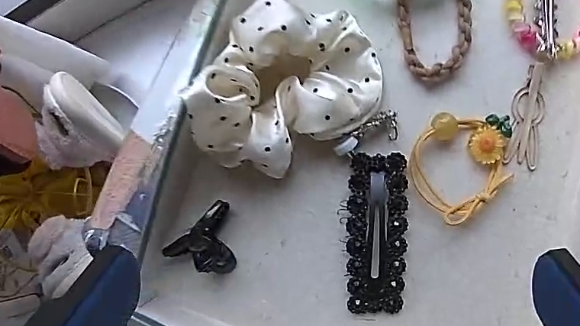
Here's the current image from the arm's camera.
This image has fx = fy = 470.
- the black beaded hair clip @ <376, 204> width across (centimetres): 2.9
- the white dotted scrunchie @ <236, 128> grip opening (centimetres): 6.7
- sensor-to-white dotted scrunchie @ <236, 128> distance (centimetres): 20.6
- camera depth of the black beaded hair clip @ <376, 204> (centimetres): 22.6
